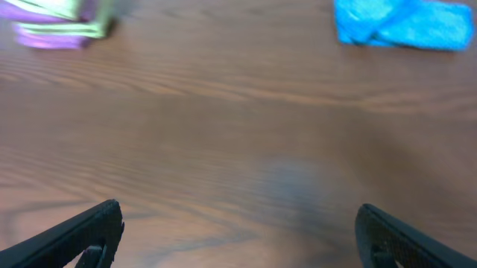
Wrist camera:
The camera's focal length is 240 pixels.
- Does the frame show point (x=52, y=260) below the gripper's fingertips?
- Yes.
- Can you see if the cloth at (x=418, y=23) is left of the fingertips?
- No.
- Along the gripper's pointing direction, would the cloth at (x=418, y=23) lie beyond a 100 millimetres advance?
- Yes.
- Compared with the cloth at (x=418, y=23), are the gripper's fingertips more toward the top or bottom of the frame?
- Bottom.
